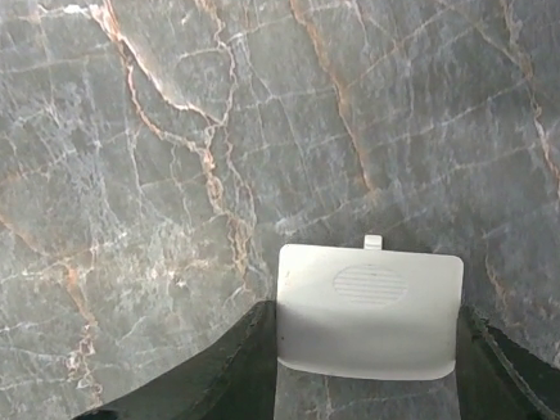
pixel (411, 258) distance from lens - 141 millimetres
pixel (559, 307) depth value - 145 millimetres
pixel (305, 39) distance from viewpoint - 144 millimetres
